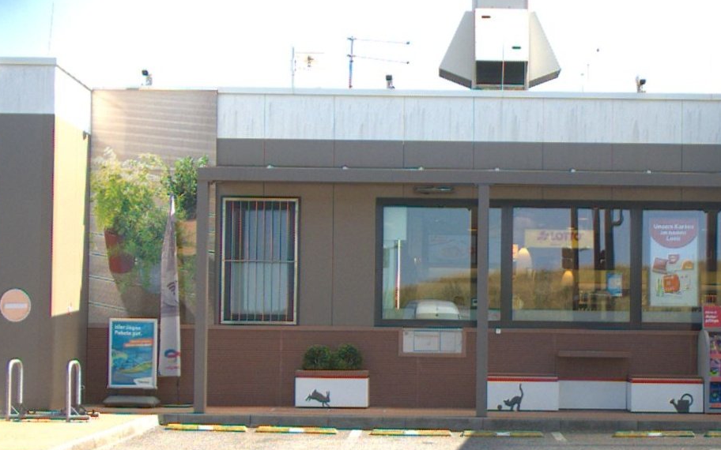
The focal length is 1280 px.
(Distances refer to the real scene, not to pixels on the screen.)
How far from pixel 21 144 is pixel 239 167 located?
3.11 meters

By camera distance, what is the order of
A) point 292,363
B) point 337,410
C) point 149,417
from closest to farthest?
point 149,417, point 337,410, point 292,363

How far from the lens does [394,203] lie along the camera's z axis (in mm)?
18351

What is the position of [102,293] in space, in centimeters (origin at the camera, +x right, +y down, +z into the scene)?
(-368, 94, 1847)

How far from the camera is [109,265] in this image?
18.5 meters

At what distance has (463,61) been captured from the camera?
2108 centimetres

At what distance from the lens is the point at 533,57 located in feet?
68.9

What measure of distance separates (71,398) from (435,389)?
4996 mm

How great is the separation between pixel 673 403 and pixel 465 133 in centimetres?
471

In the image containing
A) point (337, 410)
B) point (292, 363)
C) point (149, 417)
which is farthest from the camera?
point (292, 363)

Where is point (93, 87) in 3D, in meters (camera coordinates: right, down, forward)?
(-3.80, -1.87, 18.69)

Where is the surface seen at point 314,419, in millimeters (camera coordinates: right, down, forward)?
(-604, 2397, 16451)

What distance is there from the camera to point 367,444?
47.1ft

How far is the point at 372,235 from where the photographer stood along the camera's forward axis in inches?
723

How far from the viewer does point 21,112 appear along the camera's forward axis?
1700cm

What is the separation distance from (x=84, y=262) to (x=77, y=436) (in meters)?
5.11

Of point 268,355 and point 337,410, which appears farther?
point 268,355

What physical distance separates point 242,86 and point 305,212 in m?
1.99

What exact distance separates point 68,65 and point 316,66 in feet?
14.5

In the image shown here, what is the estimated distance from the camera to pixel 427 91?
18431 millimetres

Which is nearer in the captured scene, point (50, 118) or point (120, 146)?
point (50, 118)

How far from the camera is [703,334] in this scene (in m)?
17.8
